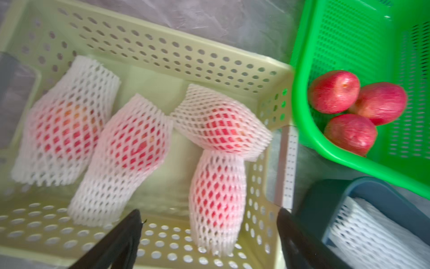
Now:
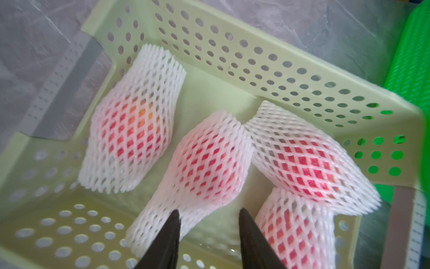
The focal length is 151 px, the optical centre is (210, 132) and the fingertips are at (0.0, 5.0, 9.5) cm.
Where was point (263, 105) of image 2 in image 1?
[189, 88]
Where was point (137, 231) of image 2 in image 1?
[79, 206]
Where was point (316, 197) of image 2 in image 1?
[228, 149]
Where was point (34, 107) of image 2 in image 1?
out of view
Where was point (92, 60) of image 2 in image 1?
[11, 73]
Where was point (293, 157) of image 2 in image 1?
[208, 124]
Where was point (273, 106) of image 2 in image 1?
[196, 87]
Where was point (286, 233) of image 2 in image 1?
[206, 180]
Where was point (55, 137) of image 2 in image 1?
out of view
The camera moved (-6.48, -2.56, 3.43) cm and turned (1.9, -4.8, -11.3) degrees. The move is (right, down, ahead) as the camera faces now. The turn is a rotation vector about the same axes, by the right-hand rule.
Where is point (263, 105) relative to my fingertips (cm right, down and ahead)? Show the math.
In image 1: (189, 88)
Lens distortion: small
Corrected for the turn = (189, 88) rotated by (-1.9, 4.8, 11.3) degrees = (210, 92)
Disparity in x = 210 - 263 = -53 px
Pixels from centre = 210 - 210 = 0 px
Depth = (focal length × move right - pixels from centre × move ahead) / disparity = (151 × (-6.48) - 0 × 3.43) / (-53) = (-978.48 - 0) / (-53) = -978.48 / (-53) = 18.5 cm
Right of the camera ≈ 6.5 cm
Down from the camera ≈ -3.0 cm
From the fingertips = (right, down, depth) - fingertips = (6.5, -3.0, 18.5) - (0.0, 5.0, 9.5) = (6.5, -8.0, 9.0) cm
Between the fingers? no
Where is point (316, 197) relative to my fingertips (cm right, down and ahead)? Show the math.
In image 1: (228, 149)
Lens distortion: small
Corrected for the turn = (228, 149) rotated by (-1.9, 4.8, 11.3) degrees = (237, 159)
Disparity in x = 237 - 316 = -79 px
Pixels from centre = 237 - 210 = 27 px
Depth = (focal length × move right - pixels from centre × move ahead) / disparity = (151 × (-6.48) - 27 × 3.43) / (-79) = (-978.48 - 92.61) / (-79) = -1071.09 / (-79) = 13.6 cm
Right of the camera ≈ 9.7 cm
Down from the camera ≈ 5.5 cm
From the fingertips = (right, down, depth) - fingertips = (9.7, 5.5, 13.6) - (0.0, 5.0, 9.5) = (9.7, 0.5, 4.1) cm
Between the fingers? no
